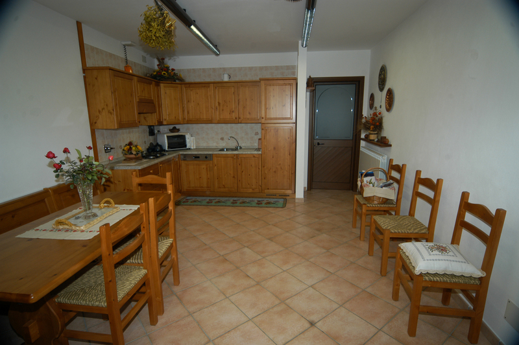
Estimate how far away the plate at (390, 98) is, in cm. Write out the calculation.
Endpoints: (390, 87), (388, 112)
Physical size ≈ 34.7 cm
Apparent size = √((390 − 388)² + (112 − 87)²) = 25 px
Focal length ≈ 260 px
Distance = focal length × physical size / apparent size = 260 × 34.7 / 25 = 360.9 cm
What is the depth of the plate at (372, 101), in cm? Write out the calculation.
Endpoints: (372, 92), (371, 109)
Physical size ≈ 29.3 cm
Apparent size = √((372 − 371)² + (109 − 92)²) = 17 px
Distance = focal length × physical size / apparent size = 260 × 29.3 / 17 = 448.1 cm
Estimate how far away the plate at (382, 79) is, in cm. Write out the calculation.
Endpoints: (383, 64), (381, 91)
Physical size ≈ 40.8 cm
Apparent size = √((383 − 381)² + (91 − 64)²) = 27 px
Distance = focal length × physical size / apparent size = 260 × 40.8 / 27 = 392.9 cm
